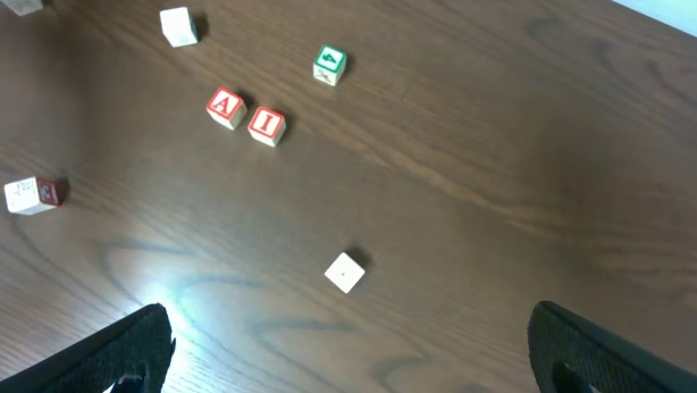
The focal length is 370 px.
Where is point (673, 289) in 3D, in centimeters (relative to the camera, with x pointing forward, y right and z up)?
(43.4, 38.2, -10.9)

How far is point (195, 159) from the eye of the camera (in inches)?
16.50

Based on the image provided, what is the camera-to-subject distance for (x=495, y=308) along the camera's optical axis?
414mm

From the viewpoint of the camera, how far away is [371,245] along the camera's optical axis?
0.416m

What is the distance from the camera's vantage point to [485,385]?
398mm

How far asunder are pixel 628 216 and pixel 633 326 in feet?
0.419

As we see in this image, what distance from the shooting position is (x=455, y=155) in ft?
1.456

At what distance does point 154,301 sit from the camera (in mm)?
389

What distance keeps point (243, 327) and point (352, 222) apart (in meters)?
0.163

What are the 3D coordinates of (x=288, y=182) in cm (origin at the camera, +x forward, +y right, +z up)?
(42.2, -6.8, 1.6)

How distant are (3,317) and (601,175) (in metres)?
0.690

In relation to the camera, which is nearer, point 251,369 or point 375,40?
point 251,369

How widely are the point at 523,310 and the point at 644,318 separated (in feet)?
0.471

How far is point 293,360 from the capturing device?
15.29 inches

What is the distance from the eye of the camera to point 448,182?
1.433ft

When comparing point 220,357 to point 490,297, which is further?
point 490,297

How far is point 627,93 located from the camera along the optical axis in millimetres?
477

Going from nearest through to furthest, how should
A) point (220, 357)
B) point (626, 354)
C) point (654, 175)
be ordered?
point (626, 354)
point (220, 357)
point (654, 175)

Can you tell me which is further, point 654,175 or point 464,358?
point 654,175

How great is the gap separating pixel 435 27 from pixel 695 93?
352mm

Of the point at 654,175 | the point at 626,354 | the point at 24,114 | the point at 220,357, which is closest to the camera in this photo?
the point at 626,354

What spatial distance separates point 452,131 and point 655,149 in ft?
0.863

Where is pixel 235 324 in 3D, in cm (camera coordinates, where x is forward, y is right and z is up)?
(39.0, -12.1, -13.6)
